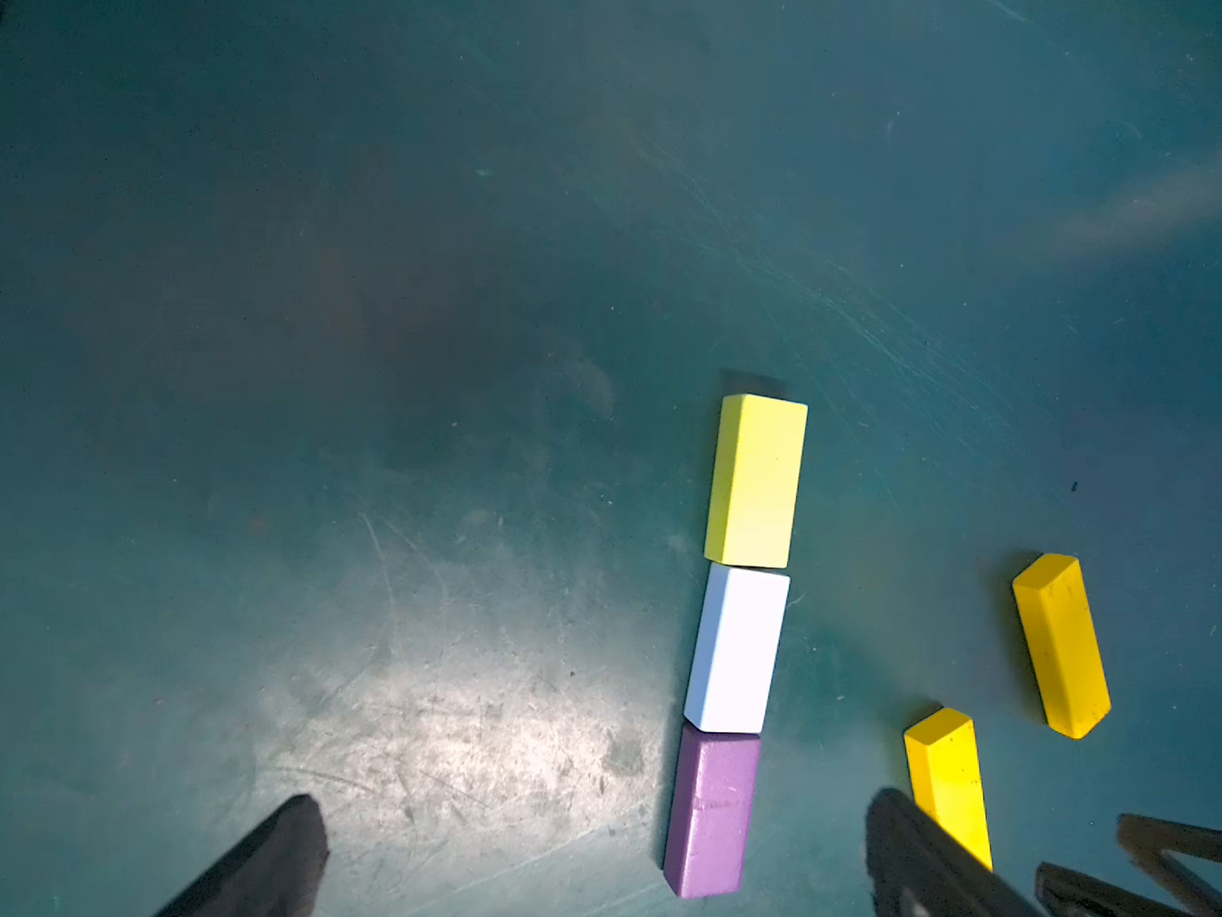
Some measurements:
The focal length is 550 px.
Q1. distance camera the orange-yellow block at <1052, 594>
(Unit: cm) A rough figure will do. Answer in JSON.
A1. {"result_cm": 26}

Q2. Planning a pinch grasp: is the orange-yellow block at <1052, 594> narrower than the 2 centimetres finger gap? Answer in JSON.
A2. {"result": false}

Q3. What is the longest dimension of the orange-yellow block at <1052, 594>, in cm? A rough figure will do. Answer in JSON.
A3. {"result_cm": 9}

